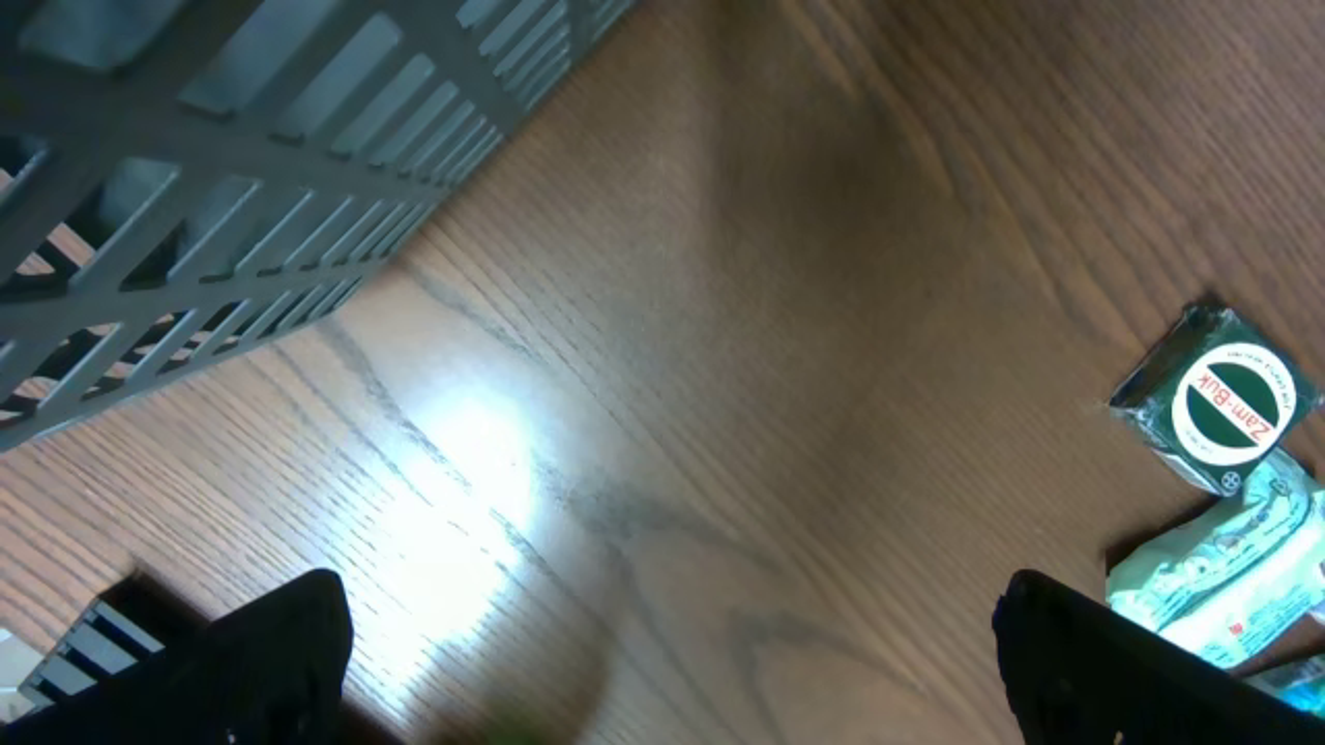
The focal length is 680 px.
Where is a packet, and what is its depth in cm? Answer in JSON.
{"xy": [1216, 586], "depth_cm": 30.2}
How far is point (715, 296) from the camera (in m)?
0.30
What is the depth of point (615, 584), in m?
0.32
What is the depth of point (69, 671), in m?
0.29
